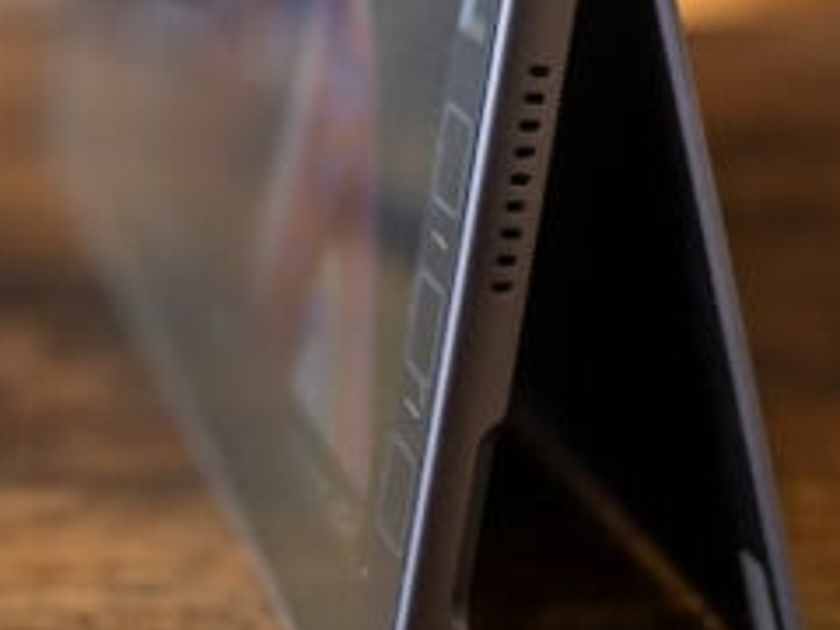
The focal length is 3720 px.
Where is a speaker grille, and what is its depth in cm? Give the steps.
Location: (523, 183)
Edge pixels: (502, 292), (544, 61)
Span in pixels = sqrt((544 - 502)^2 + (292 - 61)^2) = 235 px
Physical span ≈ 2.2 cm
Depth = focal length * physical span / span in pixels = 3720 * 2.2 / 235 = 34.8 cm
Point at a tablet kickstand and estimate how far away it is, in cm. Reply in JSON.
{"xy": [649, 292], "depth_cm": 38.7}
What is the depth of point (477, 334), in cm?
34.7
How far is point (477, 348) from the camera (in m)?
0.347
